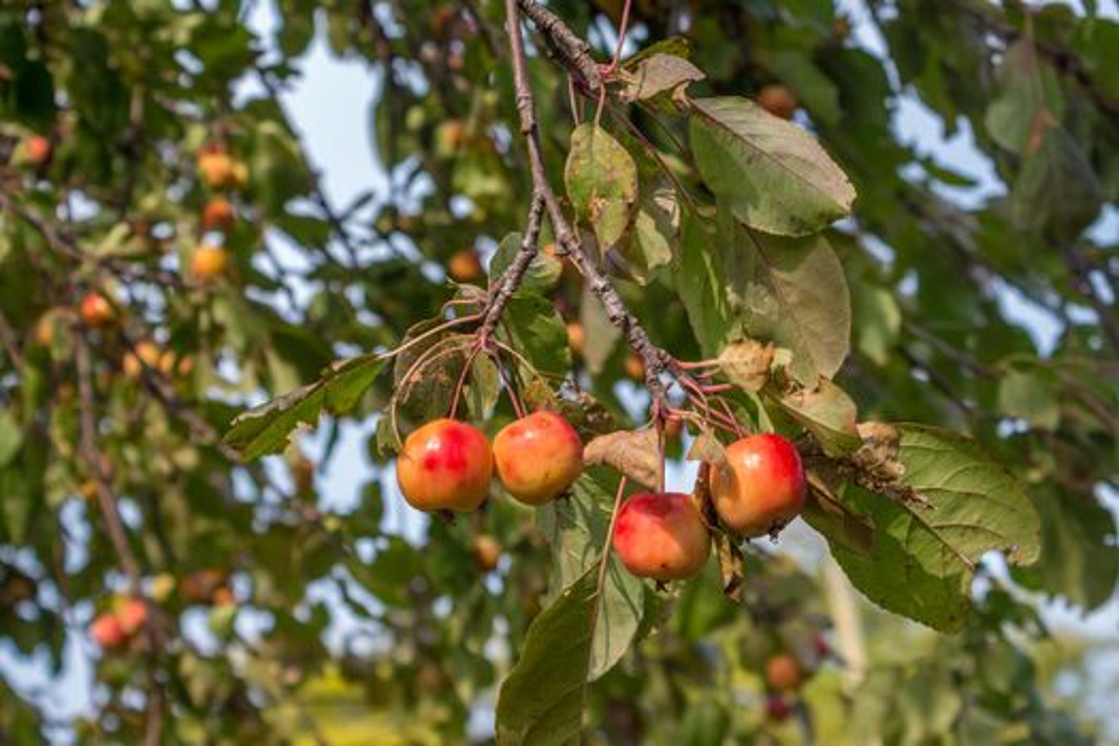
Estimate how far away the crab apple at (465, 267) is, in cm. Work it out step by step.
Edge pixels: (447, 266), (481, 266)
Physical size: about 5.3 cm
Size in pixels = 481 - 447 = 34 px
Focal length: about 1530 px
Depth = focal length * physical size / size in pixels = 1530 * 5.3 / 34 = 238.5 cm
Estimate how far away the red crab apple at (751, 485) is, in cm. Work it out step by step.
Edge pixels: (757, 433), (757, 536)
Physical size: about 5.8 cm
Size in pixels = 536 - 433 = 103 px
Depth = focal length * physical size / size in pixels = 1530 * 5.8 / 103 = 86.2 cm
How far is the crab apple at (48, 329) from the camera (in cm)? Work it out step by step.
Edge pixels: (50, 309), (43, 346)
Physical size: about 5.7 cm
Size in pixels = sqrt((50 - 43)^2 + (346 - 309)^2) = 38 px
Depth = focal length * physical size / size in pixels = 1530 * 5.7 / 38 = 229.5 cm
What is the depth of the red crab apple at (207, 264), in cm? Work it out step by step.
Edge pixels: (189, 261), (229, 261)
Physical size: about 6.0 cm
Size in pixels = 229 - 189 = 40 px
Depth = focal length * physical size / size in pixels = 1530 * 6.0 / 40 = 229.5 cm
